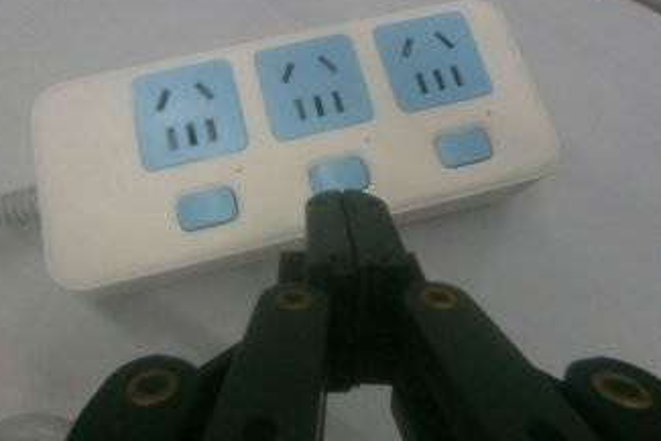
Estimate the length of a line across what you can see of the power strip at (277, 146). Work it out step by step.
Real size: about 16.2 cm
Opposite edges: (42, 196), (535, 92)
Size in the image = sqrt((535 - 42)^2 + (196 - 92)^2) = 504 px
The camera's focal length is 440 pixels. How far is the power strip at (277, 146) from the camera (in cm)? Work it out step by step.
Depth = focal length * real size / size in the image = 440 * 16.2 / 504 = 14.1 cm
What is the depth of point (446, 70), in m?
0.15
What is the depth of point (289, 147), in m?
0.14
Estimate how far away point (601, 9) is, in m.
0.19
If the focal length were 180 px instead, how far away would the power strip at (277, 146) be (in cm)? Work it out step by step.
Depth = focal length * real size / size in the image = 180 * 16.2 / 504 = 5.8 cm
